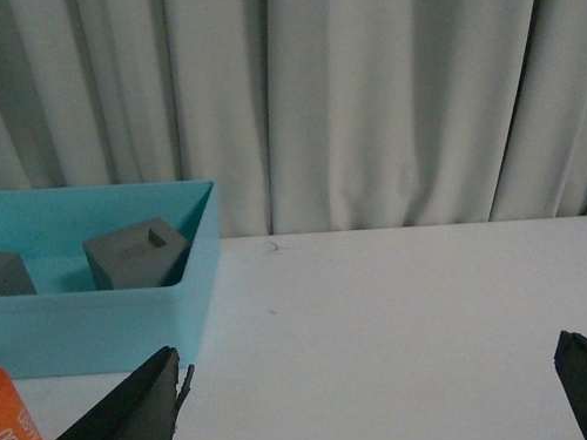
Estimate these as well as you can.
The depth at the spot at (41, 195) is 23.7 in.
The depth at the spot at (371, 273) is 22.6 in.
From the spot at (404, 388) to the spot at (439, 265) it is 8.4 in.
In camera coordinates, the spot at (404, 388) has a depth of 16.3 in.
The distance from the camera to the spot at (34, 120) is 23.8 in.
The spot at (442, 405) sits 15.5 in from the camera.
